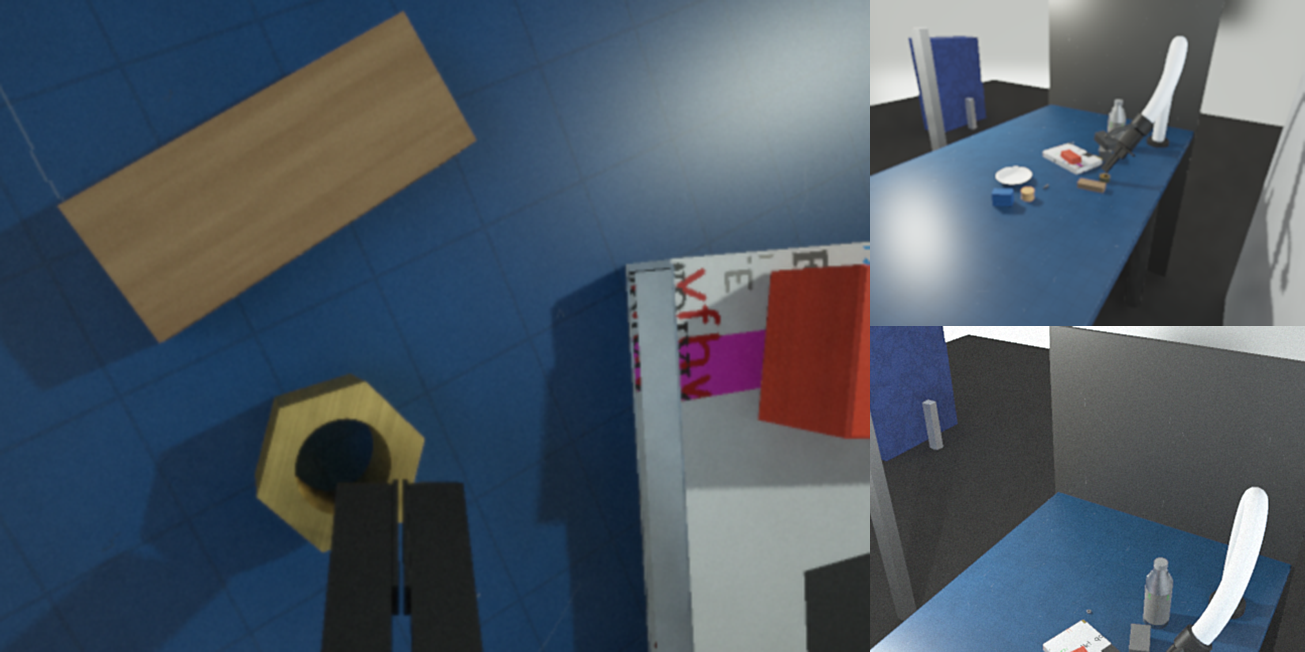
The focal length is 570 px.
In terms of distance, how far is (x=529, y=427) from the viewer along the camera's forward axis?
0.498 ft

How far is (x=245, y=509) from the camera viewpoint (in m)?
0.128

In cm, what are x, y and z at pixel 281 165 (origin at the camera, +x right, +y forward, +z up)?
(-3.1, 11.2, 3.2)

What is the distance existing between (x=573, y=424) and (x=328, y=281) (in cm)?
7.6

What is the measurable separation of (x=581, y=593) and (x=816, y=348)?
0.086 metres

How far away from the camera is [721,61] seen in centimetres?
16.9

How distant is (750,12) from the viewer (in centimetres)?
17.2

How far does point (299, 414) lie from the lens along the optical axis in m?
0.115

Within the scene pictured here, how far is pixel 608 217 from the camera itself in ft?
0.519

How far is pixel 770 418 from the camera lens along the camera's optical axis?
15.0cm

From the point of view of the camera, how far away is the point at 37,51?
112 mm

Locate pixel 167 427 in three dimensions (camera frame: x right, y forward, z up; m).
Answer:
(-0.059, 0.122, -0.023)

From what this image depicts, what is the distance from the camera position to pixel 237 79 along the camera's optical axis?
0.125 meters

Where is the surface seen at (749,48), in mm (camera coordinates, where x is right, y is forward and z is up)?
(90, 172, 80)
